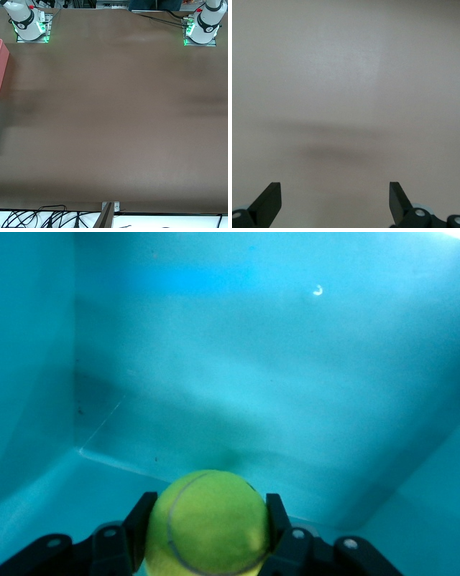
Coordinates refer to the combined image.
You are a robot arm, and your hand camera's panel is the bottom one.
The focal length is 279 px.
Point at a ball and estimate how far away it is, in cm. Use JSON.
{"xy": [209, 522], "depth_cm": 12.2}
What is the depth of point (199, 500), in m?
0.128
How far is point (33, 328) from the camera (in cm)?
12.2
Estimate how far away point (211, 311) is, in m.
0.139
